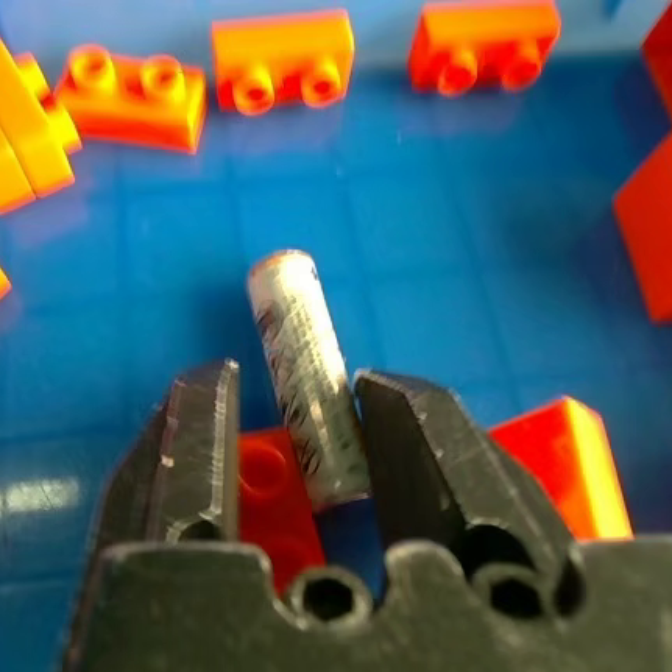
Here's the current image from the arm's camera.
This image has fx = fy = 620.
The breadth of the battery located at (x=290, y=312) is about 1.3 cm.
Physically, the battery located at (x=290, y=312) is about 4.6 cm in length.
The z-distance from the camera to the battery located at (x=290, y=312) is 11.1 cm.
